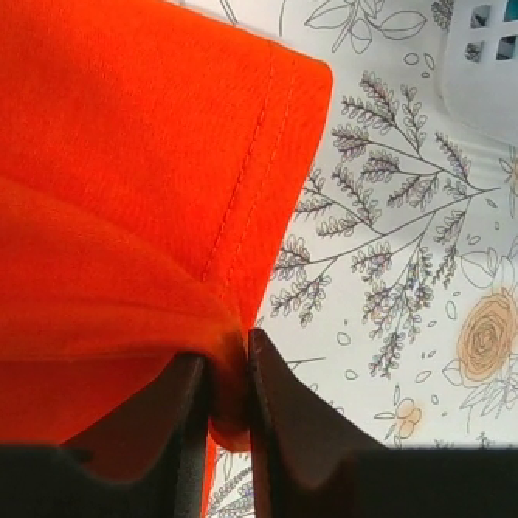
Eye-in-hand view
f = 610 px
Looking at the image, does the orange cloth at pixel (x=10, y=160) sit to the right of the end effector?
No.
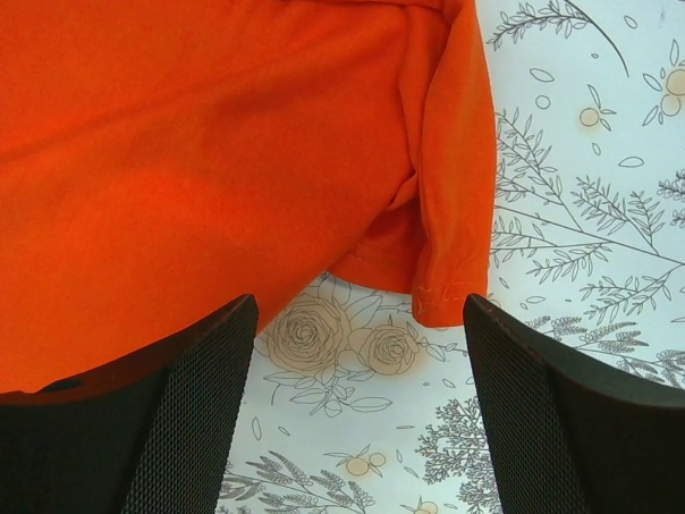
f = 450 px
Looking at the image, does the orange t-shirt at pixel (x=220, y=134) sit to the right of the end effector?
No.
